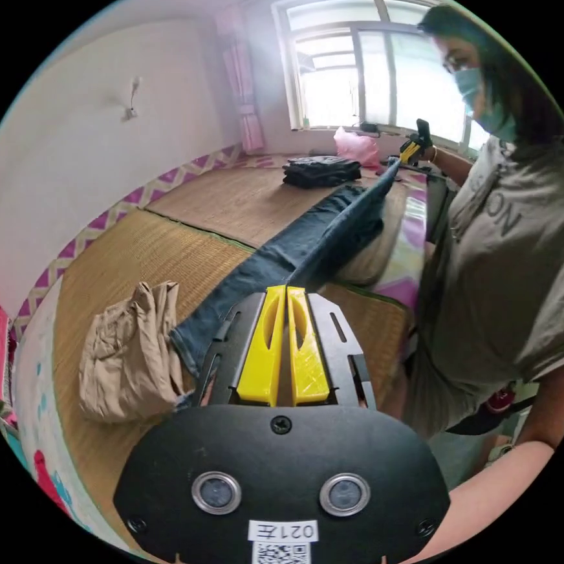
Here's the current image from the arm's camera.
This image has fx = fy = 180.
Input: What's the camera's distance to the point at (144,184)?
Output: 60.7 inches
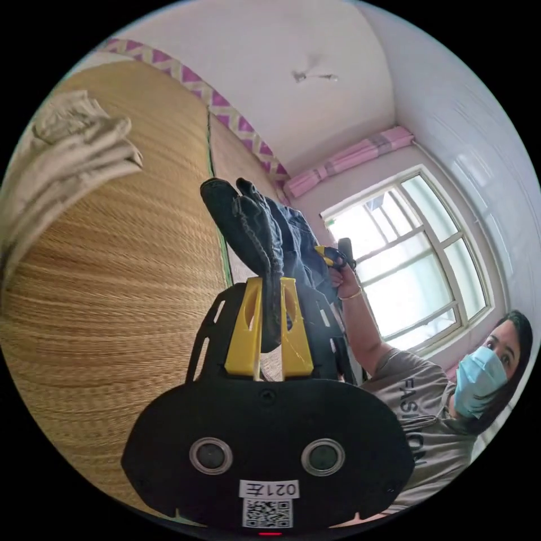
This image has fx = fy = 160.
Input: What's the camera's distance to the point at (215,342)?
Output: 2.8 inches
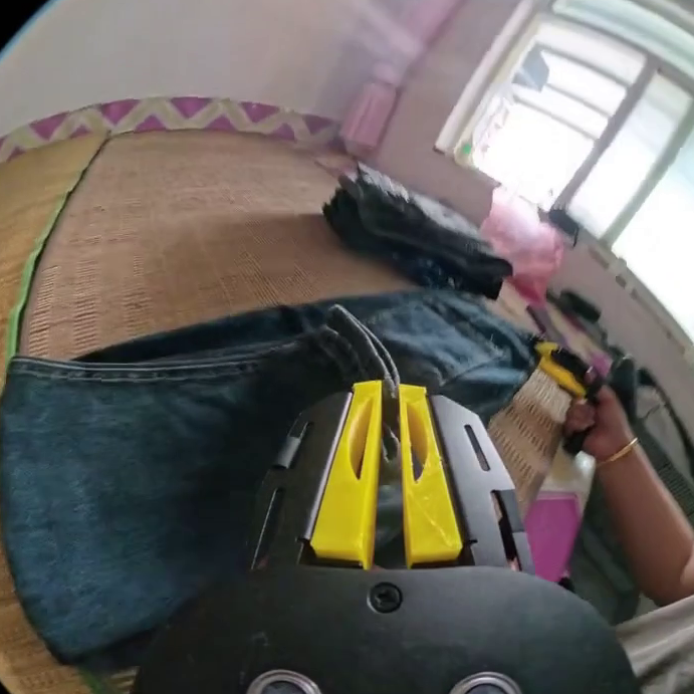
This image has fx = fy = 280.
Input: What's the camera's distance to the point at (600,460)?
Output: 13.4 inches
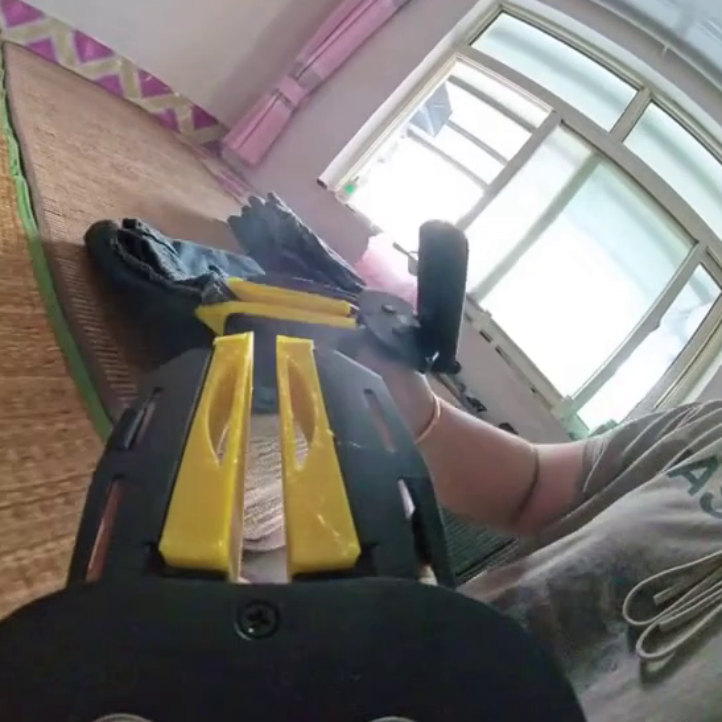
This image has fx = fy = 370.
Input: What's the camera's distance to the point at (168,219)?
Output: 27.7 inches
